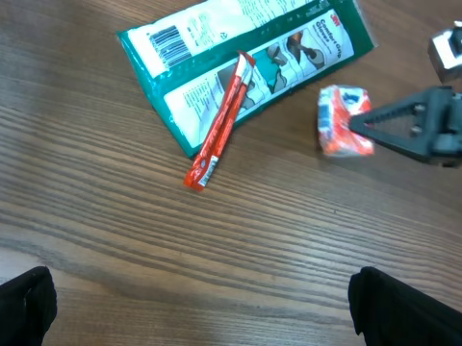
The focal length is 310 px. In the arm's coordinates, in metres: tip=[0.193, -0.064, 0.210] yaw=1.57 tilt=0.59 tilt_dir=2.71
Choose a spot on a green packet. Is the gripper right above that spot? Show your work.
Green packet: at (305, 37)
Where the gripper would land: (144, 222)
Gap right in the image: about 0.177 m
Gap up in the image: about 0.211 m
Image right, in the arm's axes = (cos(yaw), sin(yaw)) = (cos(1.57), sin(1.57)) = (0.001, 1.000)
Image up, in the arm's axes = (-sin(yaw), cos(yaw)) = (-1.000, 0.001)
Move = gap right * image right + gap up * image up = 0.177 * (0.001, 1.000) + 0.211 * (-1.000, 0.001) = (-0.211, 0.177) m
Goal = tip + move = (0.193, -0.064) + (-0.211, 0.177) = (-0.018, 0.113) m
Distance to move = sqrt((-0.211)^2 + 0.177^2) = 0.275 m
Lined up (within 0.02 m)? 0.275 >= 0.02, so no
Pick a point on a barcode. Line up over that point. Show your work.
Barcode: at (166, 39)
Where the gripper would land: (144, 222)
Gap right in the image: about 0.016 m
Gap up in the image: about 0.182 m
Image right, in the arm's axes = (cos(yaw), sin(yaw)) = (cos(1.57), sin(1.57)) = (0.001, 1.000)
Image up, in the arm's axes = (-sin(yaw), cos(yaw)) = (-1.000, 0.001)
Move = gap right * image right + gap up * image up = 0.016 * (0.001, 1.000) + 0.182 * (-1.000, 0.001) = (-0.182, 0.016) m
Goal = tip + move = (0.193, -0.064) + (-0.182, 0.016) = (0.011, -0.048) m
Distance to move = sqrt((-0.182)^2 + 0.016^2) = 0.183 m
Already lined up (within 0.02 m)? 0.183 >= 0.02, so no
